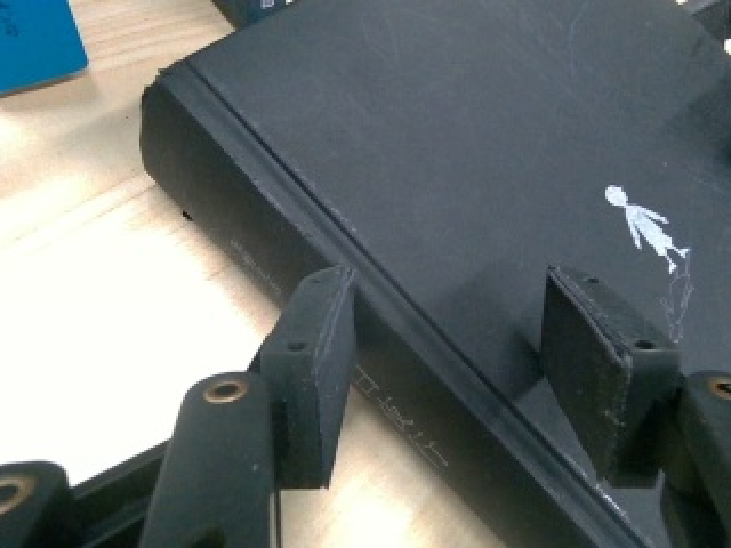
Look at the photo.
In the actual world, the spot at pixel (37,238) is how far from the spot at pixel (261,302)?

5.7 centimetres.

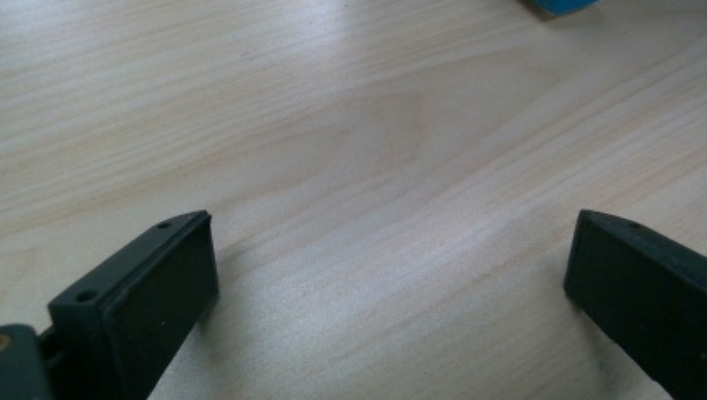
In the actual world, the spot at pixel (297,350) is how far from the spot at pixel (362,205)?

4.3 centimetres.

